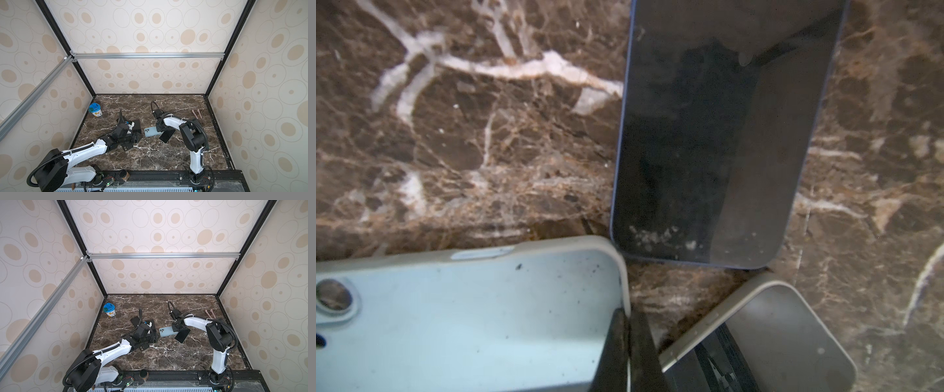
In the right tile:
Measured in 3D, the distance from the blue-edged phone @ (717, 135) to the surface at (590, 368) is 11.0 cm.
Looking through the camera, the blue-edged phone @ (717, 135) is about 7.9 cm away.
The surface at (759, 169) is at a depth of 8.2 cm.
